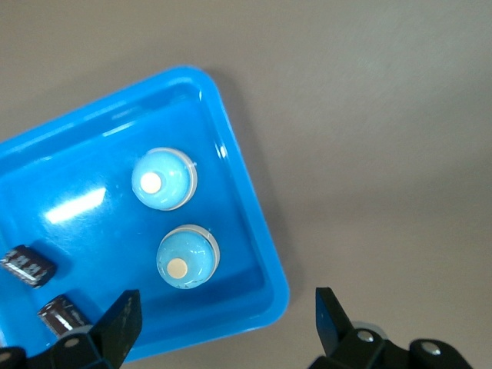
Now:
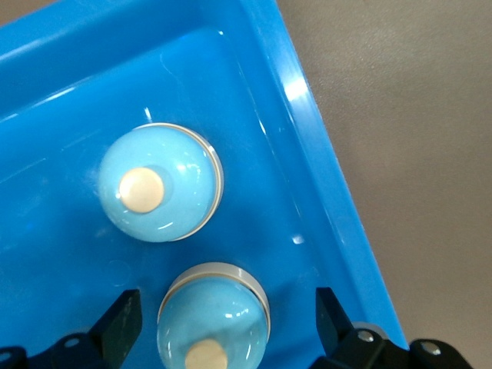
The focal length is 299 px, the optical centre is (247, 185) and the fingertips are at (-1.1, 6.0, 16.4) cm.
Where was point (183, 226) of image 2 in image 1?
[172, 202]
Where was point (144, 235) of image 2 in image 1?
[152, 205]
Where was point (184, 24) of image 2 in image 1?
[178, 99]
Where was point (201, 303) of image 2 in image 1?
[179, 242]
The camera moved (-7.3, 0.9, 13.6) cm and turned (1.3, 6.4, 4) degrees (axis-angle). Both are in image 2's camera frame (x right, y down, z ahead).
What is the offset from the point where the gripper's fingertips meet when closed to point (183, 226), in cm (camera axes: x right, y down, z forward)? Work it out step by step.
In image 1: (172, 202)
Lens distortion: small
Corrected for the turn = (172, 202) rotated by (-1.3, -6.4, -4) degrees = (137, 216)
Parallax in x = 137 - 183 = -46 px
Pixels from centre = 137 - 247 = -110 px
Depth = (focal length * move right - pixels from centre * move ahead) / parallax = (299 * (-7.3) - (-110) * 13.6) / (-46) = (-2182.7 - (-1496)) / (-46) = -686.7 / (-46) = 14.9 cm
Right of the camera = (x - centre x) * depth / focal length = (183 - 247) * 14.9 / 299 = -3.2 cm
Down from the camera = (y - centre y) * depth / focal length = (226 - 185) * 14.9 / 299 = 2.0 cm
Offset = (right, down, depth) - fingertips = (-3.2, 2.0, 14.9) - (-1.1, 6.0, 16.4) = (-2.1, -4.0, -1.5) cm
Between the fingers? no
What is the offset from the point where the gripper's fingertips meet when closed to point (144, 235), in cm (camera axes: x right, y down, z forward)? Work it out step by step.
In image 1: (152, 205)
Lens distortion: small, but the parallax is too slight for a reliable depth
Depth ≈ 14.4 cm
Right of the camera = (x - centre x) * depth / focal length = (144 - 247) * 14.4 / 299 = -5.0 cm
Down from the camera = (y - centre y) * depth / focal length = (235 - 185) * 14.4 / 299 = 2.4 cm
Offset = (right, down, depth) - fingertips = (-5.0, 2.4, 14.4) - (-1.1, 6.0, 16.4) = (-3.9, -3.6, -2.0) cm
Between the fingers? no
